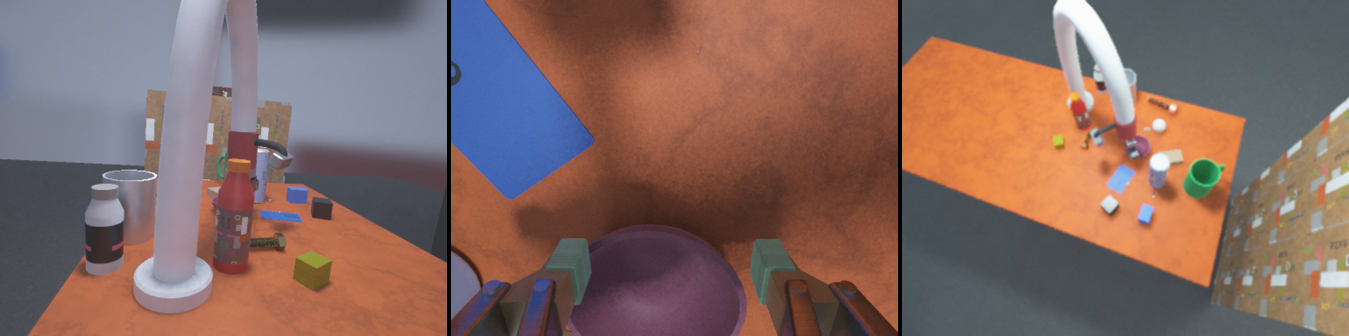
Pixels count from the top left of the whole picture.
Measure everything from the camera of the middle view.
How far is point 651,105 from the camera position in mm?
122

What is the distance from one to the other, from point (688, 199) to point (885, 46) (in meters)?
0.097

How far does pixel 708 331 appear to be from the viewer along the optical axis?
14.6 cm

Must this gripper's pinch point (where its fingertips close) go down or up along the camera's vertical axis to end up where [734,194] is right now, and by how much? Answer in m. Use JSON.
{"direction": "up", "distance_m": 0.023}

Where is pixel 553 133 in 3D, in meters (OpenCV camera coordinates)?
(-0.051, -0.015, 0.128)

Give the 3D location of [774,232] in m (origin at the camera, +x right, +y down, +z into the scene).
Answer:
(0.048, 0.031, 0.144)

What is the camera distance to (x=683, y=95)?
0.394 feet

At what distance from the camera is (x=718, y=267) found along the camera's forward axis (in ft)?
0.448

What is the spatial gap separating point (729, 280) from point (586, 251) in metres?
0.063

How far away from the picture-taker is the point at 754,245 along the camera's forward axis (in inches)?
4.53

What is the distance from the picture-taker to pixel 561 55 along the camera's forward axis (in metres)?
0.116

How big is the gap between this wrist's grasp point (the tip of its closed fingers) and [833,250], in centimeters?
8.4

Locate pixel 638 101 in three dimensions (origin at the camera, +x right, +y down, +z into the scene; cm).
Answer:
(-1.4, -2.7, 12.2)

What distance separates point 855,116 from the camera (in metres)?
0.120

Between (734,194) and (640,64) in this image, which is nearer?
(640,64)

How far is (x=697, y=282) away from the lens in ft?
0.500

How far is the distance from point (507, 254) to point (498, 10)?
0.375 ft

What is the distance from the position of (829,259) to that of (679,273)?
75 mm

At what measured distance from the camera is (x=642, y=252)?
0.147 metres

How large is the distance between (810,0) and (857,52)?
0.086ft

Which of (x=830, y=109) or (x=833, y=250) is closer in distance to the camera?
(x=830, y=109)

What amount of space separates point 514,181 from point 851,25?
15.1cm

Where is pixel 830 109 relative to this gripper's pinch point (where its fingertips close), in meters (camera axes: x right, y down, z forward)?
(0.064, -0.058, 0.001)
